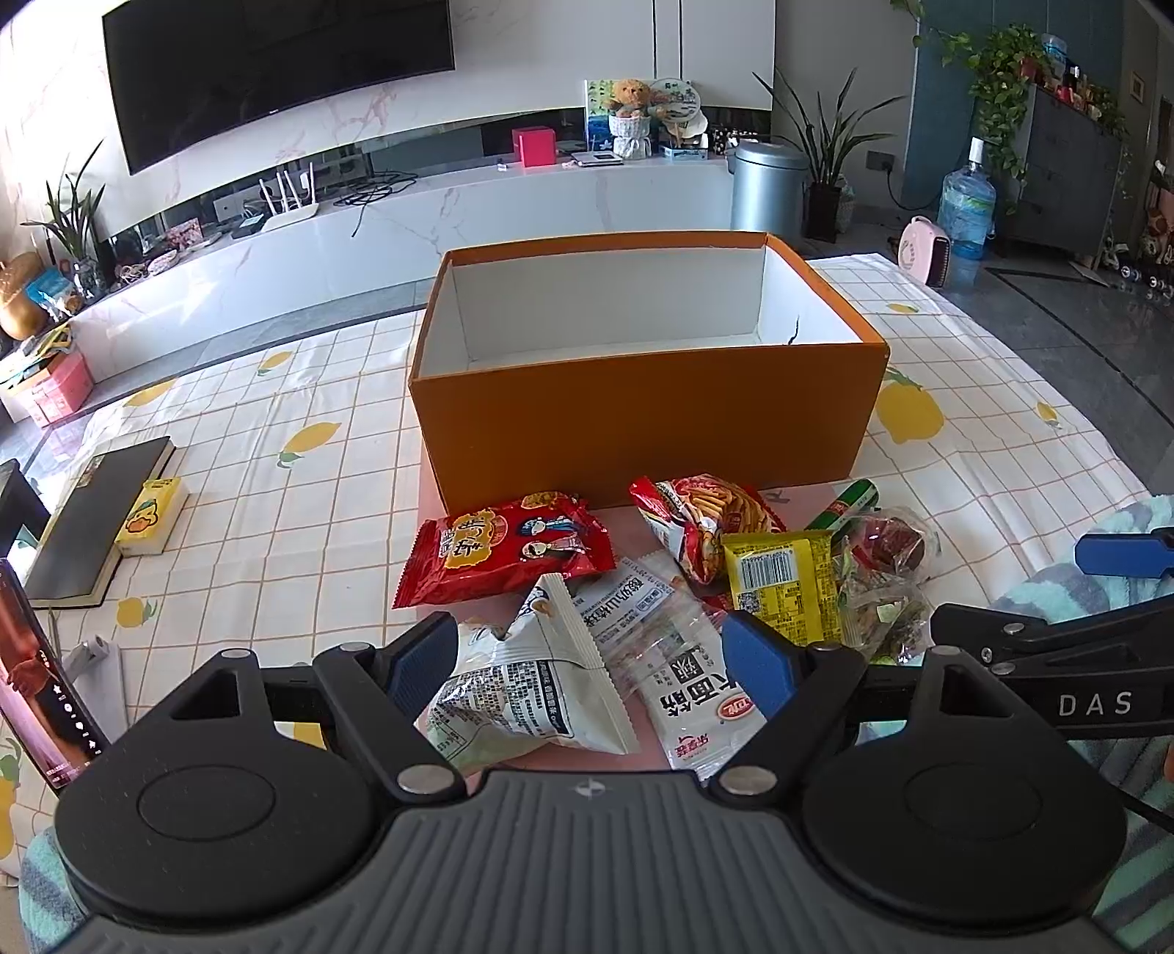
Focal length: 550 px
What's the length of the vector from the red chip bag located at (705, 519) to the open orange box located at (645, 412)? Around 7.2 centimeters.
Give an estimate of the overall length of the red packet located at (508, 546). Around 12.3 centimeters.
Which of the small yellow box located at (151, 514) or the red packet located at (508, 546) is the shorter distance from the camera? The red packet.
Say which is nearer to the lens: the yellow packet located at (784, 583) or the white bag located at (521, 683). The white bag.
